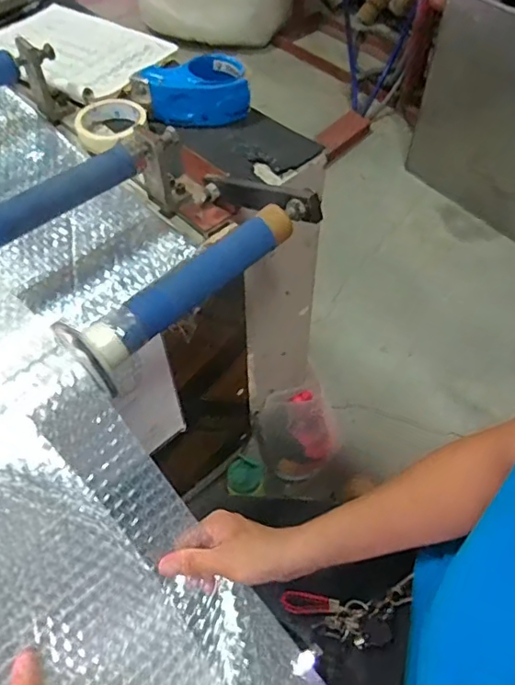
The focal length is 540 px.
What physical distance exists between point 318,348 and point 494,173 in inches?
43.94

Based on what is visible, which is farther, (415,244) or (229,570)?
(415,244)

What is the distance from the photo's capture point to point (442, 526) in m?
0.43

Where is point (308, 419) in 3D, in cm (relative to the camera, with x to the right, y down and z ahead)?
(11.3, 17.2, 118.4)

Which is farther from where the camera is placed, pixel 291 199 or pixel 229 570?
pixel 291 199

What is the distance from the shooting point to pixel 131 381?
2.228 ft

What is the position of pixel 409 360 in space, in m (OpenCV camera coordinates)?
(0.420, 0.051, 1.469)

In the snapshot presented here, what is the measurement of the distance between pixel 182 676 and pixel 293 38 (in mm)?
2581

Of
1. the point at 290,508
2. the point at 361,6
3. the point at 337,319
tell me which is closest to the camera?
the point at 290,508

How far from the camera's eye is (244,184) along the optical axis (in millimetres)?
592

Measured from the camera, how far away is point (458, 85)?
5.550 ft

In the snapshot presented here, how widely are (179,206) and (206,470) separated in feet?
1.80

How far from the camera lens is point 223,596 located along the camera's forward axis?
0.46 metres

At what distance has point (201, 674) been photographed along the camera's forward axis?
44.0 cm

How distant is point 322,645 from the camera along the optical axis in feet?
1.68

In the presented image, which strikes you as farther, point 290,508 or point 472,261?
point 472,261

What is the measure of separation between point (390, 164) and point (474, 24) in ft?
1.75

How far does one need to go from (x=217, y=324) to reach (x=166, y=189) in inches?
7.79

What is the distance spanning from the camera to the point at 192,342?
742 mm

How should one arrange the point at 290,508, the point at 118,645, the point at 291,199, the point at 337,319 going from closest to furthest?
the point at 118,645 → the point at 291,199 → the point at 290,508 → the point at 337,319

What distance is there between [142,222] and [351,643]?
0.50m

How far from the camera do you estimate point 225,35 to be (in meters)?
2.28

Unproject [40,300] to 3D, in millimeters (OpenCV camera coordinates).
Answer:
(-231, -45, 579)
